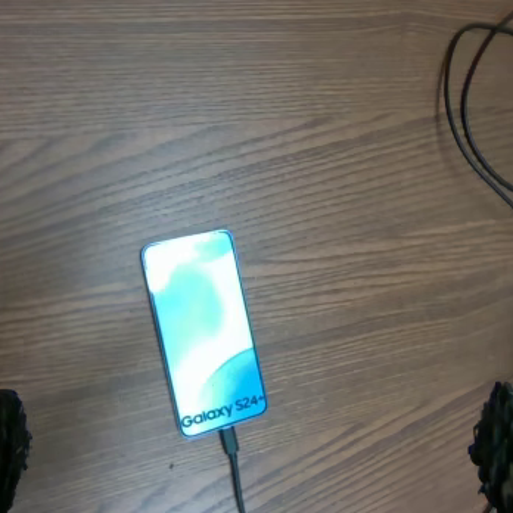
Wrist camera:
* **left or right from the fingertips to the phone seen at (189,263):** Left
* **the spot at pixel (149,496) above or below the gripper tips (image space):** Below
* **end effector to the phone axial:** 27.3 centimeters
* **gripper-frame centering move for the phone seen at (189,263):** Left: 5.8 centimeters; down: 10.9 centimeters
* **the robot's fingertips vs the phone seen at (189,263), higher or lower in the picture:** Lower
